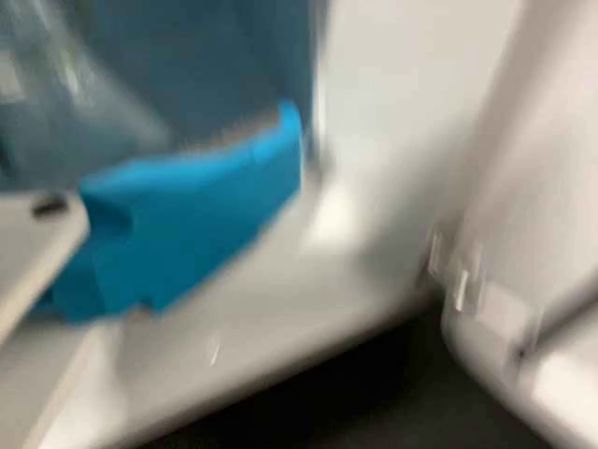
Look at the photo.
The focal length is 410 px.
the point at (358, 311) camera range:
21.8 centimetres
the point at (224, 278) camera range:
22.4 centimetres
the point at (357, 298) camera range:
22.3 centimetres
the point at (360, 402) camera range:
19.0 centimetres
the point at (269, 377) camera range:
19.3 centimetres
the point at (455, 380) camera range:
20.1 centimetres
